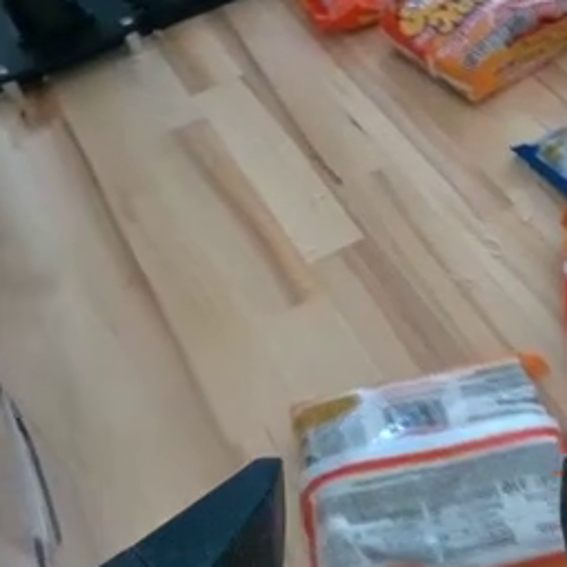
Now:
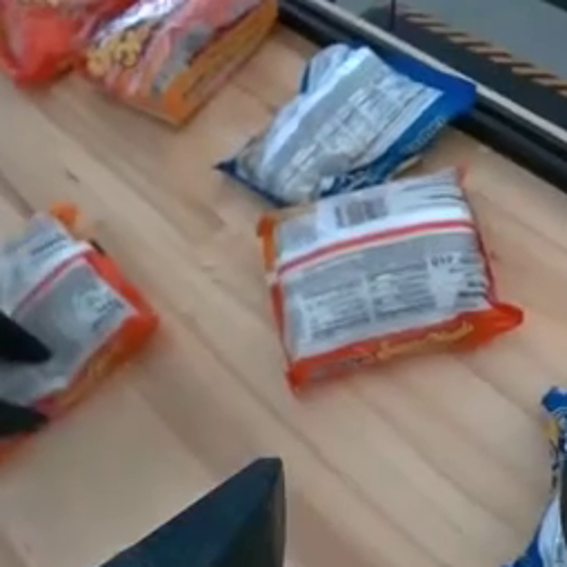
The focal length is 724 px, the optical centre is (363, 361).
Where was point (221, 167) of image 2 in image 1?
[519, 150]
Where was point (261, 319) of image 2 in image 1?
[545, 306]
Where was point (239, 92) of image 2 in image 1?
[539, 86]
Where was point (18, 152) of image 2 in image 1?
[304, 90]
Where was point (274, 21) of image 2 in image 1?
out of view
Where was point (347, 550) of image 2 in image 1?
out of view
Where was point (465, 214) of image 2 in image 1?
out of view
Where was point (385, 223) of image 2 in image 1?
out of view
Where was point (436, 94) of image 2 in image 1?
out of view
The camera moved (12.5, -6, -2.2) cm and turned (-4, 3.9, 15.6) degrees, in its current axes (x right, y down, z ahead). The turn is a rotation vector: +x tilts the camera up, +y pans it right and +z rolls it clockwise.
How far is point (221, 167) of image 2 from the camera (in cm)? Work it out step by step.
In image 1: (519, 150)
Lens distortion: small
Without the rotation = (519, 150) rotated by (4, -3.9, -15.6) degrees = (402, 68)
Disparity in x = 402 - 221 = 181 px
Pixels from centre = 402 - 363 = 39 px
Depth = (focal length · move right - pixels from centre · move ahead) / disparity = (724 · 12.5 - 39 · (-2.2)) / 181 = (9050 - (-85.8)) / 181 = 9135.8 / 181 = 50.5 cm
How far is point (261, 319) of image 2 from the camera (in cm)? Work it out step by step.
In image 1: (545, 306)
Lens distortion: small
Without the rotation = (545, 306) rotated by (4, -3.9, -15.6) degrees = (467, 216)
Disparity in x = 467 - 261 = 206 px
Pixels from centre = 467 - 363 = 104 px
Depth = (focal length · move right - pixels from centre · move ahead) / disparity = (724 · 12.5 - 104 · (-2.2)) / 206 = (9050 - (-228.8)) / 206 = 9278.8 / 206 = 45.0 cm
